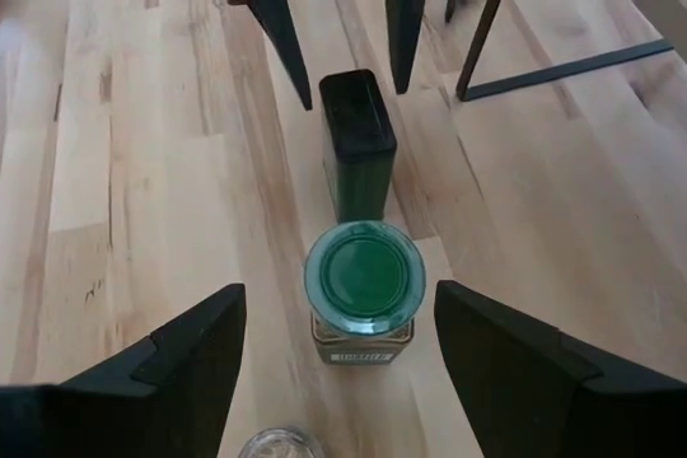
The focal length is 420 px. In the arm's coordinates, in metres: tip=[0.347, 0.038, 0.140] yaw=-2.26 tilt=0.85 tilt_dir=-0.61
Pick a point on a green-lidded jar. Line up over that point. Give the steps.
Green-lidded jar: pixel (365, 277)
Spot straight below the gripper: (345, 339)
Gap right in the image ≈ 0.009 m
Gap up in the image ≈ 0.022 m
Image right, in the arm's axes = (cos(yaw), sin(yaw)) = (cos(-2.26), sin(-2.26)) = (-0.636, -0.772)
Image up, in the arm's axes = (-sin(yaw), cos(yaw)) = (0.772, -0.636)
Move = gap right × image right + gap up × image up = 0.009 × (-0.636, -0.772) + 0.022 × (0.772, -0.636) = (0.011, -0.021) m
Target = tip + move = (0.347, 0.038) + (0.011, -0.021) = (0.358, 0.017) m
Distance to move = √(0.011² + (-0.021)²) = 0.024 m
Lined up before moving (within 0.02 m)? 0.024 ≥ 0.02, so no
